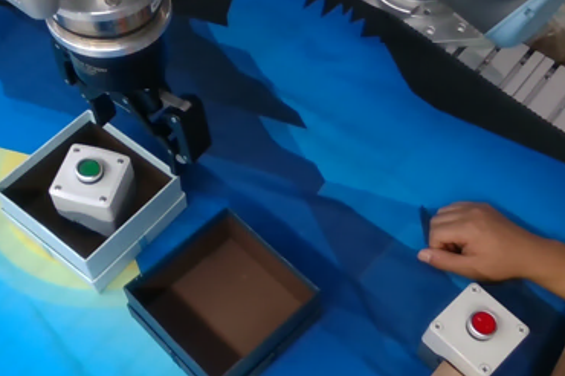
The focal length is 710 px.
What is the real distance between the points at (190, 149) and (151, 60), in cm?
7.9
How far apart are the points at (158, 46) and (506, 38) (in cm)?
53.1
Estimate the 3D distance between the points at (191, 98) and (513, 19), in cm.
49.7
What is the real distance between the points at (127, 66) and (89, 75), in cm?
3.3
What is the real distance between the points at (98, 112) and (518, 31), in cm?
52.6
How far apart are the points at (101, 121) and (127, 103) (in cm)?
10.4
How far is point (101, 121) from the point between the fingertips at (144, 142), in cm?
4.5
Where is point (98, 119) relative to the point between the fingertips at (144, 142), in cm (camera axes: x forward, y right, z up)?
0.0, -4.2, 2.1
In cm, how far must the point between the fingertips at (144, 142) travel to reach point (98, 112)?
4.9
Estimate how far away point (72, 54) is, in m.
0.509
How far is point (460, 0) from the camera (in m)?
0.903
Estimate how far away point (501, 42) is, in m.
0.891
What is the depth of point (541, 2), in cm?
83.7
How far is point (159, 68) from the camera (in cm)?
52.8
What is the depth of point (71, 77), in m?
0.607
